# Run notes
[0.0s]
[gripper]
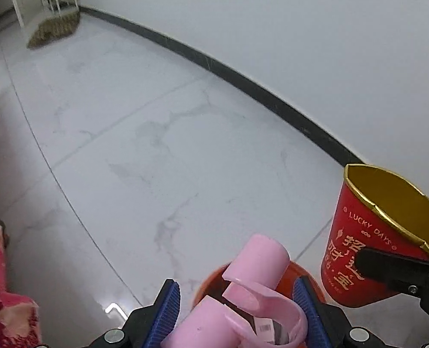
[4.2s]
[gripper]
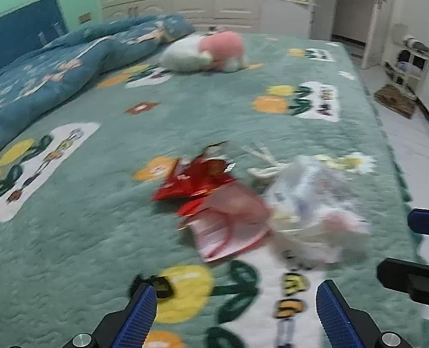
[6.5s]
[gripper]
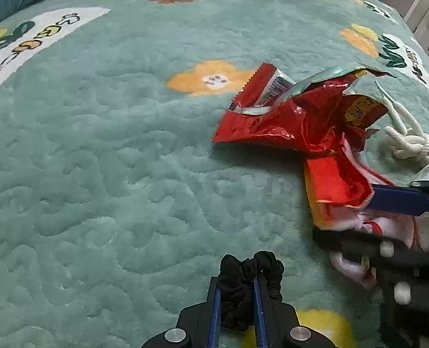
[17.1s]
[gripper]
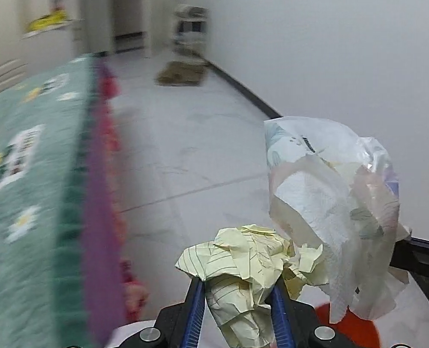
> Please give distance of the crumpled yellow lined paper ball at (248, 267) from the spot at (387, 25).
roughly 1.119 m
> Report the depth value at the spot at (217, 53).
roughly 2.288 m
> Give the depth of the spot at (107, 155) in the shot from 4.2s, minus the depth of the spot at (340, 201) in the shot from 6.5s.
0.359 m
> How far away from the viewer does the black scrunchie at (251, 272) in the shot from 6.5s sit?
roughly 0.108 m
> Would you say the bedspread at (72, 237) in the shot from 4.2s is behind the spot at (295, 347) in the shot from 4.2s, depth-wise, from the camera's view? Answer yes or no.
yes
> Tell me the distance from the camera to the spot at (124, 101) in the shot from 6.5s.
roughly 0.193 m
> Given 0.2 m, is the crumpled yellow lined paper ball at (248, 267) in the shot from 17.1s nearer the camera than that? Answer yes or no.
yes
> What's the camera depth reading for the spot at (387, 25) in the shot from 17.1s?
roughly 0.750 m
